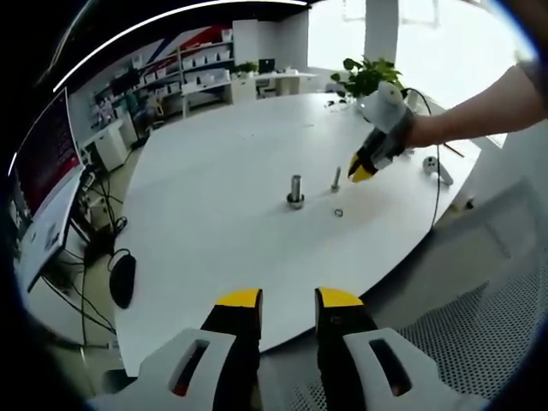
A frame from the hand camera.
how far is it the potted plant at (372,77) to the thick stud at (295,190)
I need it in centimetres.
About 85cm apart.
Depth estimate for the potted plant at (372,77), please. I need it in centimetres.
About 68cm.
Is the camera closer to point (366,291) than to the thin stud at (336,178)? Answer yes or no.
yes
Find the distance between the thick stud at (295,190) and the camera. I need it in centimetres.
Roughly 34cm from the viewpoint.
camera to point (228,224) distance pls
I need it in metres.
Close to 0.34m.
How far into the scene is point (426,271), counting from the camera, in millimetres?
The camera is 252mm from point (426,271).
